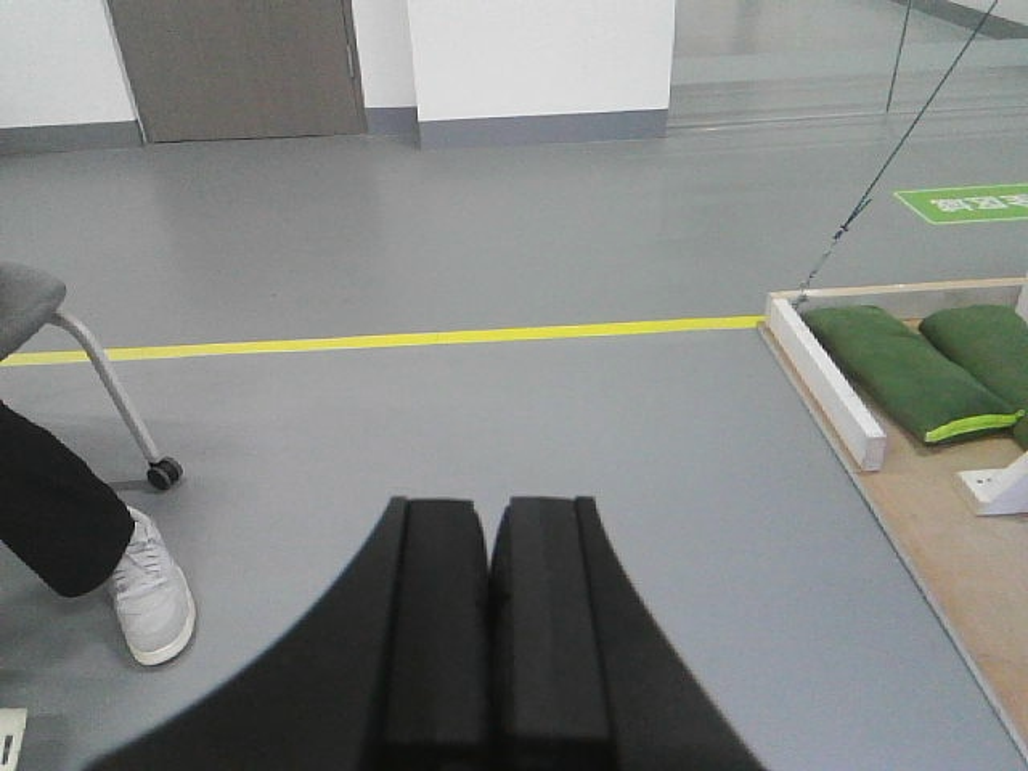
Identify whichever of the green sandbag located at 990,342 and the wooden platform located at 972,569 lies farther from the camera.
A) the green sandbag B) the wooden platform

A)

